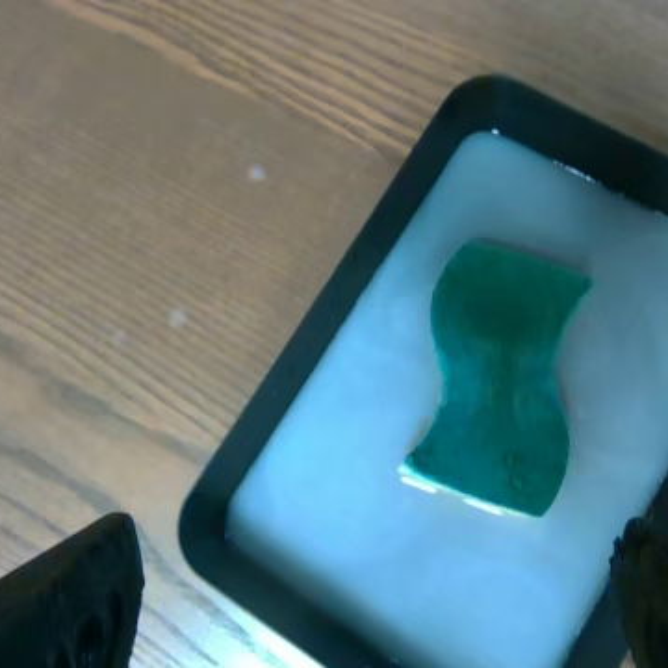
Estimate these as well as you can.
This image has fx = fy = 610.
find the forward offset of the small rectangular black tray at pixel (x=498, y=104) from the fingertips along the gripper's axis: about 24.6 centimetres
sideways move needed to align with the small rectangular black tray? right by 5.9 centimetres
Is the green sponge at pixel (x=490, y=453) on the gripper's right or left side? right
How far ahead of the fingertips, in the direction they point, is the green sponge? about 14.2 centimetres
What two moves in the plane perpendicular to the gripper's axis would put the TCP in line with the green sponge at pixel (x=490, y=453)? right by 4.9 centimetres; down by 9.0 centimetres
